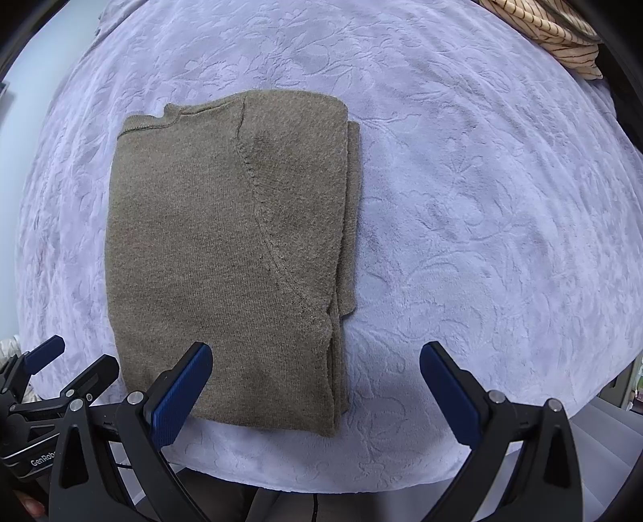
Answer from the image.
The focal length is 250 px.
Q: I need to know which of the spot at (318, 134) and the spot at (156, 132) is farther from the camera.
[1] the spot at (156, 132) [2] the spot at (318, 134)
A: [1]
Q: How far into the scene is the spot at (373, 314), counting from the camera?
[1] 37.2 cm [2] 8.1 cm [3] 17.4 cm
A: [3]
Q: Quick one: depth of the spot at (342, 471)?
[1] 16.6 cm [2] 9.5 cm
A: [1]
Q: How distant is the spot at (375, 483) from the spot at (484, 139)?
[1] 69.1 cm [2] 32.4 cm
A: [2]
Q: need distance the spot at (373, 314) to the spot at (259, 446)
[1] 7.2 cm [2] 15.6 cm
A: [2]
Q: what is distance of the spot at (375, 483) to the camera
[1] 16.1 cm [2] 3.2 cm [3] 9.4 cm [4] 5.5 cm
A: [1]
